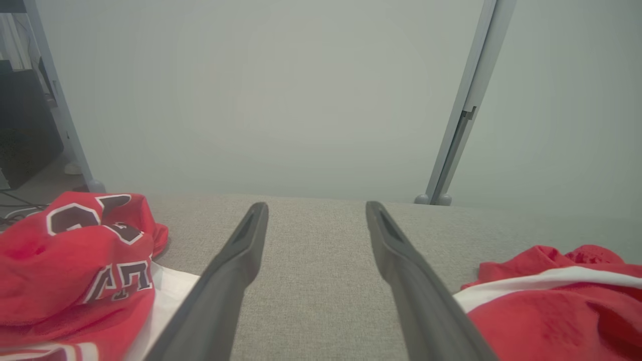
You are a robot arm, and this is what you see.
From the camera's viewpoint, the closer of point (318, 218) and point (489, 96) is point (318, 218).
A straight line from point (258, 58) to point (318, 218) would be 411 millimetres long.
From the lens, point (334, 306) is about 233 millimetres away.
